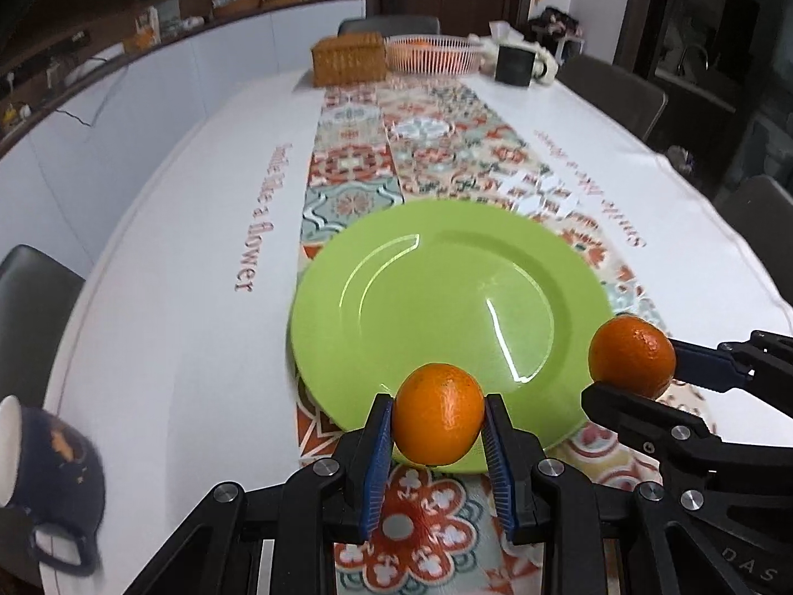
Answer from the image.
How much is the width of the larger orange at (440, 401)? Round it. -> The larger orange at (440, 401): about 0.03 m.
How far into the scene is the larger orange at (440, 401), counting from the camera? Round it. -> Its depth is about 0.10 m.
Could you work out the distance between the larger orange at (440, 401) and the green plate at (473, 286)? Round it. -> Straight line: 0.16 m.
